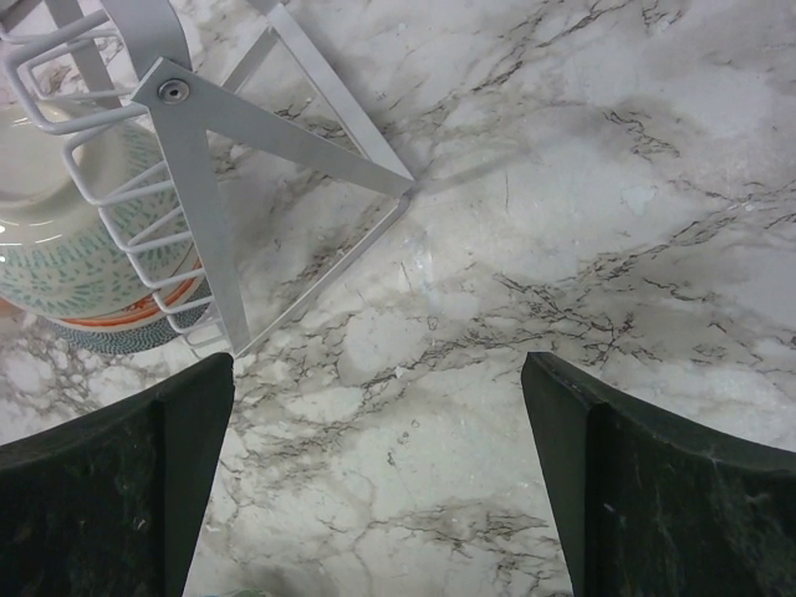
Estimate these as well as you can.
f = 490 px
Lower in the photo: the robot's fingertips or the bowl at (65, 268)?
the robot's fingertips
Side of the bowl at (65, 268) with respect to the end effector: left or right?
left
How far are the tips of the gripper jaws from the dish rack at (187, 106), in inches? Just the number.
3.5
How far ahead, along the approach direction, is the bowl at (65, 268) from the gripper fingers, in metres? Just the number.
0.072
